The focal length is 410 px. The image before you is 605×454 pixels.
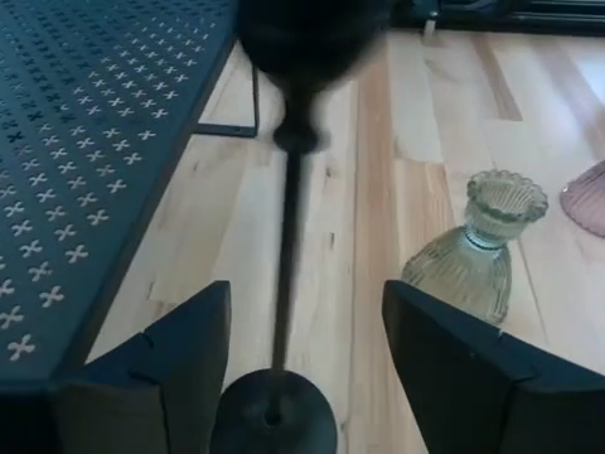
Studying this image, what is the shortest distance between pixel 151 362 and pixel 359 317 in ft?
0.756

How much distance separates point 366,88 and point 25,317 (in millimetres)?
445

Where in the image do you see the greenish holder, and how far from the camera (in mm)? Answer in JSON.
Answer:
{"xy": [475, 252], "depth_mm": 251}

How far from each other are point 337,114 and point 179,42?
23.8 cm

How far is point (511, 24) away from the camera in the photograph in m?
0.592

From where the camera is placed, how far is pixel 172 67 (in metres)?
0.216

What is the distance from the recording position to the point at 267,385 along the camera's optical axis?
0.237 m

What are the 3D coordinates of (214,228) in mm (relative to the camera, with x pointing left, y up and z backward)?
(72, -2, -328)

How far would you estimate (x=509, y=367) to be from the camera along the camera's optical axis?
0.064 metres

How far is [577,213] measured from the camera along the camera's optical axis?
347mm

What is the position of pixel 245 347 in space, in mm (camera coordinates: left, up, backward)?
(38, -78, -261)

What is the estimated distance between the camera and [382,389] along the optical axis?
0.813 feet

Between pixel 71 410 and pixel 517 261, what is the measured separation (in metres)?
0.337

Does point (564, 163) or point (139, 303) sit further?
point (564, 163)

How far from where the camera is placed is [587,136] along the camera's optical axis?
431mm

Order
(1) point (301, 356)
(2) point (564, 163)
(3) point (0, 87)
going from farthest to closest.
1. (2) point (564, 163)
2. (1) point (301, 356)
3. (3) point (0, 87)

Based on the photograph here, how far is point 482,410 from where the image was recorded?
6.7cm

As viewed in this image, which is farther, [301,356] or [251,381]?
[301,356]
